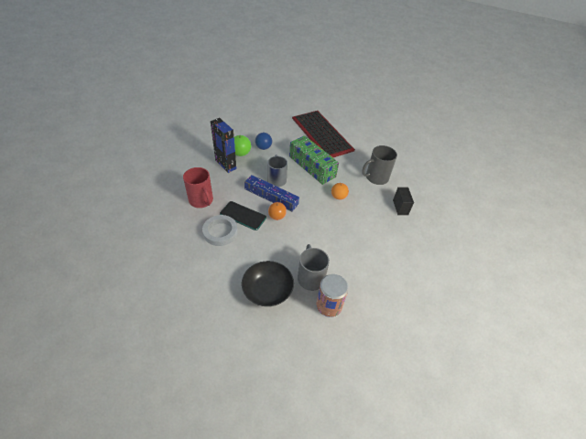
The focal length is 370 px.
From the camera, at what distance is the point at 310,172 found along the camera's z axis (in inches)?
54.02

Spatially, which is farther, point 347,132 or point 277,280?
point 347,132

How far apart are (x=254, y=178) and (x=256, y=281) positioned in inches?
15.67

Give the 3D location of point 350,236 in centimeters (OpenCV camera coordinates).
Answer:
(18.7, 5.5, 119.9)

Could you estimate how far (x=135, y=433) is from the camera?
2.639 ft

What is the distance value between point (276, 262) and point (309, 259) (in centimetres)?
10.0

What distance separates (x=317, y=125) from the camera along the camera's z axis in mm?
1567

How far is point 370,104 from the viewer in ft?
5.65

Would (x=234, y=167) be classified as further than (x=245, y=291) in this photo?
Yes

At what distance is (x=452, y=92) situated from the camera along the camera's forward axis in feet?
6.02

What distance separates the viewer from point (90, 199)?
1.24 metres

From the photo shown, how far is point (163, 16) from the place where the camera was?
224.1cm

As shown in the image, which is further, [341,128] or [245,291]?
[341,128]

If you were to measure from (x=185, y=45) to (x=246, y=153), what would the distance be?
1016mm

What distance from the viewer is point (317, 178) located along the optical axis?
1358 millimetres

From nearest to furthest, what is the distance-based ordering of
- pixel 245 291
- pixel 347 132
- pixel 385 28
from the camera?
pixel 245 291, pixel 347 132, pixel 385 28

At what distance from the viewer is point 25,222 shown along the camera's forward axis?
1.16m

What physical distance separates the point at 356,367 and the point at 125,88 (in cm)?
156.0

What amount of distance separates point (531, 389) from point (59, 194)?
4.970 ft

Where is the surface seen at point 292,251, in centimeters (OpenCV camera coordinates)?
(-0.1, 10.1, 114.6)

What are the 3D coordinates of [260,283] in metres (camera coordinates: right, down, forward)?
(-0.094, 0.186, 1.061)

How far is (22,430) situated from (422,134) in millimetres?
1618

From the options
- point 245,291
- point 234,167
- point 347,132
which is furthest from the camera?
point 347,132
